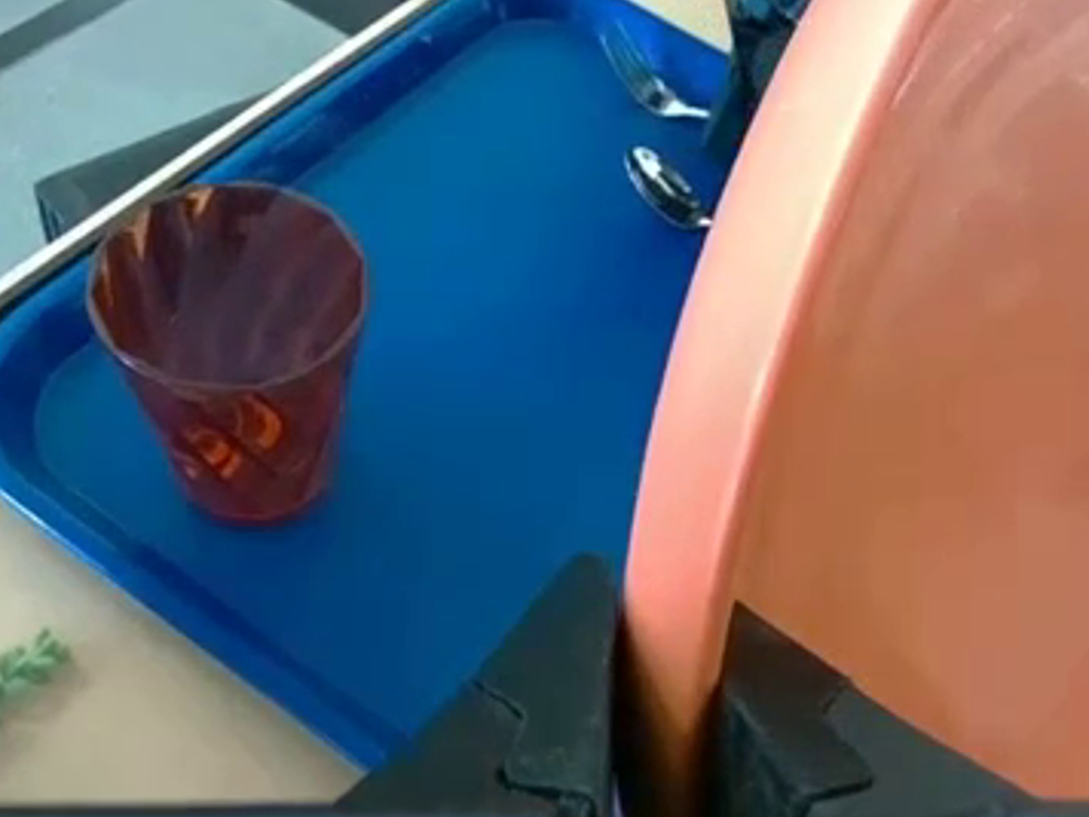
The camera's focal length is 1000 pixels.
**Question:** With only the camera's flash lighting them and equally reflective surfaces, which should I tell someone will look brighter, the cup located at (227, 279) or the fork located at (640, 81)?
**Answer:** the cup

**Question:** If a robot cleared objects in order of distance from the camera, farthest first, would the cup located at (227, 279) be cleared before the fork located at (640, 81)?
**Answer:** no

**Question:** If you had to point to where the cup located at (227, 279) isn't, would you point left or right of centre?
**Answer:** right

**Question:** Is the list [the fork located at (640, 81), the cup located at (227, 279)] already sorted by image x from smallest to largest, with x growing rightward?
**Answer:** no

